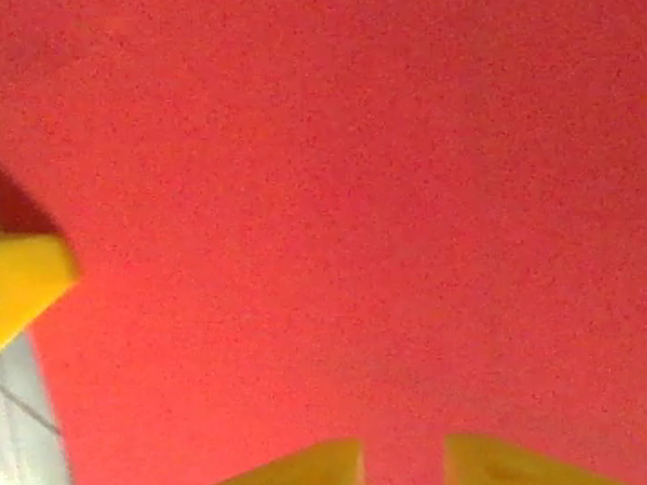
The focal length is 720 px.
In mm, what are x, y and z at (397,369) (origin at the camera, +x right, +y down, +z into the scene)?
(18, 31, 178)

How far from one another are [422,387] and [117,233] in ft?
0.31

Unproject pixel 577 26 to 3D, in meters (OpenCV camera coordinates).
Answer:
(0.044, -0.038, 0.121)

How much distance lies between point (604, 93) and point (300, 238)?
0.09 metres

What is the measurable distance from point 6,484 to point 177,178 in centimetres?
42.4

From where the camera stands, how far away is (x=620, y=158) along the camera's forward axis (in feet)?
0.39

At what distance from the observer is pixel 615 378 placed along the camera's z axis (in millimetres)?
130

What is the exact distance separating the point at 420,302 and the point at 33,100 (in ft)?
0.39

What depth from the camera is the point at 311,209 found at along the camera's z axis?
0.19m

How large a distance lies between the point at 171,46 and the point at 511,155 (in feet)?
0.34

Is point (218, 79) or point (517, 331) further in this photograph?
point (218, 79)

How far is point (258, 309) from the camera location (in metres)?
0.20

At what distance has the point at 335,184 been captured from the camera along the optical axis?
18.1 centimetres

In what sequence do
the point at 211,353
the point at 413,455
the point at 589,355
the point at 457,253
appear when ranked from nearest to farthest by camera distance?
the point at 589,355
the point at 457,253
the point at 413,455
the point at 211,353

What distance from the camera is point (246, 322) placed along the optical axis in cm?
20.6

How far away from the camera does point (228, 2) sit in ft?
0.62

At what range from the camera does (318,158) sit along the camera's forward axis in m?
0.18

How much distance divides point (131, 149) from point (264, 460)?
96 millimetres

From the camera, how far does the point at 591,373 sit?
13.4 centimetres

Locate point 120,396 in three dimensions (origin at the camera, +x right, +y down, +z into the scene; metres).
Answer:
(-0.059, 0.045, 0.219)

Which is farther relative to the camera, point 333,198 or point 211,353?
point 211,353

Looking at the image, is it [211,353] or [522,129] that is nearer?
[522,129]

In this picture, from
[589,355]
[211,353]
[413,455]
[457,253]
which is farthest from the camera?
[211,353]
